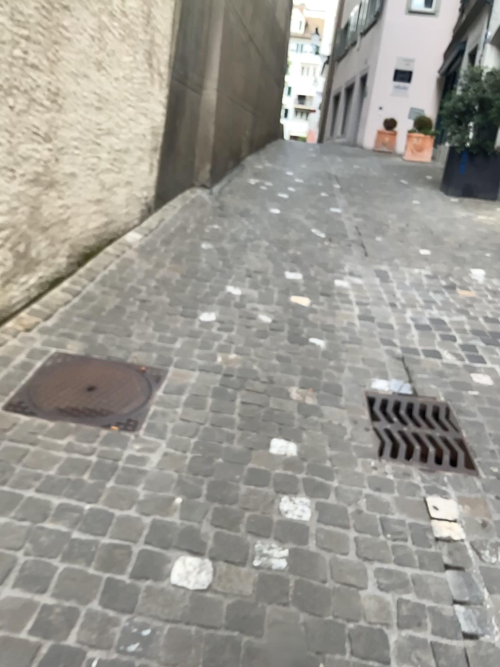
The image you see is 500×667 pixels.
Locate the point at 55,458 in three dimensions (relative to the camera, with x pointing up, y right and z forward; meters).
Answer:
(-0.43, -0.63, 1.82)

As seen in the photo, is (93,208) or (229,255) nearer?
(93,208)

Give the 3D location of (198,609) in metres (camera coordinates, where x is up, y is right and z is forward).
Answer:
(-0.70, -0.13, 1.39)

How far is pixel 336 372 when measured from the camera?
2660mm

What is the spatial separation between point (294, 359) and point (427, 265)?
2.17 m

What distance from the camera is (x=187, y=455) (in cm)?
193

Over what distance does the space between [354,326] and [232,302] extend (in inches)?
28.0

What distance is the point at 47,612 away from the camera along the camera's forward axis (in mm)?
1319

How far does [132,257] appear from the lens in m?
3.64

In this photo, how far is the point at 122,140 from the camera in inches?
146

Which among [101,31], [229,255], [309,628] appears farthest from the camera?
[229,255]

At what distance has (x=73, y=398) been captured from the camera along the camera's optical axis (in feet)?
7.09

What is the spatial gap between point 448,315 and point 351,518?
6.65ft

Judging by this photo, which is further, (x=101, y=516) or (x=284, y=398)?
(x=284, y=398)

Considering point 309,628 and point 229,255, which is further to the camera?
point 229,255

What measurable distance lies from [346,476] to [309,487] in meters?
0.16

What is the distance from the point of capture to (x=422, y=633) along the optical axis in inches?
56.2

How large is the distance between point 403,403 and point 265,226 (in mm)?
2659

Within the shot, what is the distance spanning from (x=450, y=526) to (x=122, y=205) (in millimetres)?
2960

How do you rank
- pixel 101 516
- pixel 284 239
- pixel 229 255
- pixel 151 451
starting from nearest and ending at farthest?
pixel 101 516
pixel 151 451
pixel 229 255
pixel 284 239

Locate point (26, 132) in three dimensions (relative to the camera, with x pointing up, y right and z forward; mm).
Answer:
(846, -976, 2459)

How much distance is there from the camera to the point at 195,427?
2.10 meters

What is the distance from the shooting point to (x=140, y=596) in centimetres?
140
